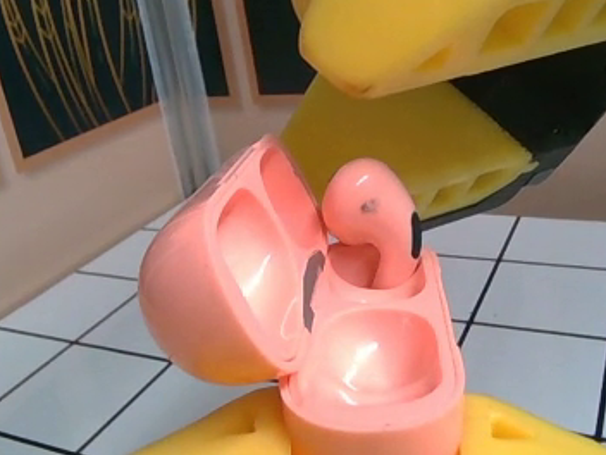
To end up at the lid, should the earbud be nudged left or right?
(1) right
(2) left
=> 2
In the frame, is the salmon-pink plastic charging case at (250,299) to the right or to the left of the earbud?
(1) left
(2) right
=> 1
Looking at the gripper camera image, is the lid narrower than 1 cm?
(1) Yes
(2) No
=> 2
